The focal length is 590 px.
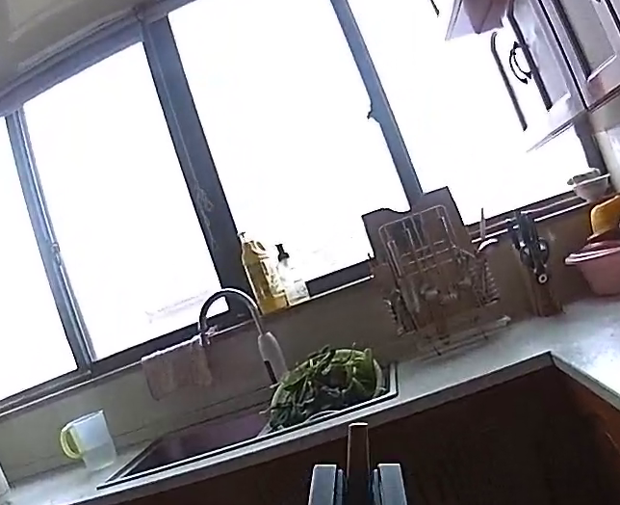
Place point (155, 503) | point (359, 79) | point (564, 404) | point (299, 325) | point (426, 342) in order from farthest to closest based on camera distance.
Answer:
point (359, 79), point (299, 325), point (426, 342), point (155, 503), point (564, 404)

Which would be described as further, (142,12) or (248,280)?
(142,12)

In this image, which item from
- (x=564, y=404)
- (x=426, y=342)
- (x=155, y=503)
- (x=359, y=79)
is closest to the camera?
(x=564, y=404)

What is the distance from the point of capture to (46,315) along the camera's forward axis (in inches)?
84.38

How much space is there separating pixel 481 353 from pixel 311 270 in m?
0.756

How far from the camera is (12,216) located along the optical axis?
217.2 cm

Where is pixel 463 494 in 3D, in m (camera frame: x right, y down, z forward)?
(0.335, 0.526, 1.190)

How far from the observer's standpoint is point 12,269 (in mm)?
2169

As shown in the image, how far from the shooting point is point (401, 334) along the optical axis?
157.6 centimetres

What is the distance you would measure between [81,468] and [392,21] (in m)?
1.852

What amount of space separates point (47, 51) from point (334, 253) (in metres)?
1.395

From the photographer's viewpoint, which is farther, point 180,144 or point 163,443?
point 180,144

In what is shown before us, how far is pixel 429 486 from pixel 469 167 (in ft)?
3.707

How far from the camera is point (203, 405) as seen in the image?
181.4 cm

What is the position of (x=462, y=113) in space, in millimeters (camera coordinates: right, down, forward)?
(517, -489, 1966)

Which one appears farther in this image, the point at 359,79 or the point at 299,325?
the point at 359,79

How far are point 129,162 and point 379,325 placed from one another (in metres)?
1.107

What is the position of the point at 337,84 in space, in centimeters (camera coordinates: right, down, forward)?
(9.0, -59.3, 203.1)

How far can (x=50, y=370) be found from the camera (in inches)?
84.15

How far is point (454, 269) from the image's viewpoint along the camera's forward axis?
157.3 cm

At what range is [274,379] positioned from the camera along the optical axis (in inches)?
65.41

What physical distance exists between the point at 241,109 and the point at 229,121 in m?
0.060

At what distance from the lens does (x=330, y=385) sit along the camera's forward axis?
1449 millimetres
